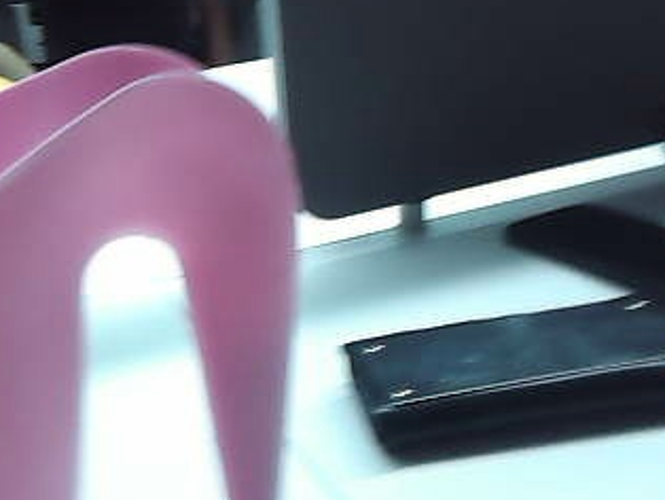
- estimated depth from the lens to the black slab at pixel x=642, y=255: 0.621 m
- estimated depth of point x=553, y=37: 0.717 m
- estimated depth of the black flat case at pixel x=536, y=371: 0.461 m
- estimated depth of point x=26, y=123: 0.267 m
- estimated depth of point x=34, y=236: 0.194 m
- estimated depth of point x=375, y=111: 0.683 m
